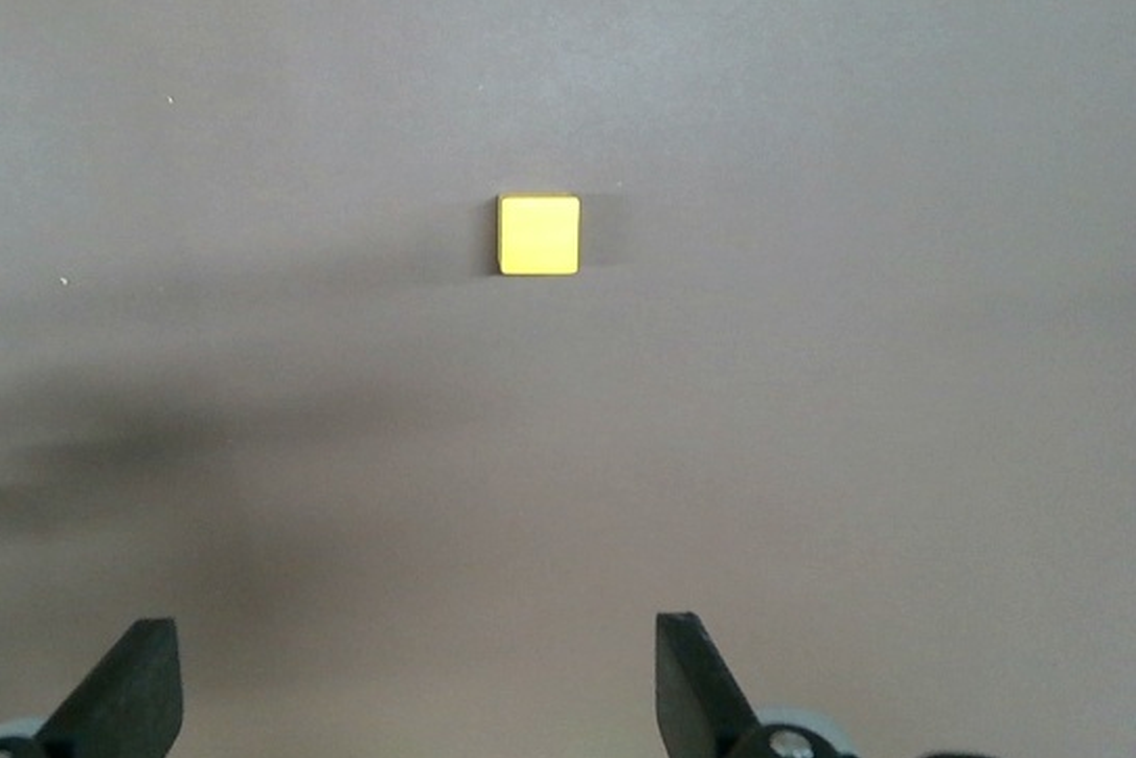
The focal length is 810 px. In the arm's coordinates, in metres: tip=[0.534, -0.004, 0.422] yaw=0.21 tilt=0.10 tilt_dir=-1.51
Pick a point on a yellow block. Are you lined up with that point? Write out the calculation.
Yellow block: pixel (538, 225)
Spot straight below the gripper: (459, 290)
Gap right in the picture: about 0.053 m
Gap up in the picture: about 0.049 m
Picture right, in the arm's axes = (cos(yaw), sin(yaw)) = (cos(0.21), sin(0.21)) = (0.978, 0.208)
Picture up, in the arm's axes = (-sin(yaw), cos(yaw)) = (-0.208, 0.978)
Move = gap right * picture right + gap up * picture up = 0.053 * (0.978, 0.208) + 0.049 * (-0.208, 0.978) = (0.042, 0.059) m
Goal = tip + move = (0.534, -0.004) + (0.042, 0.059) = (0.576, 0.055) m
Length of the move = sqrt(0.042^2 + 0.059^2) = 0.072 m
Lined up (within 0.02 m)? 0.072 >= 0.02, so no
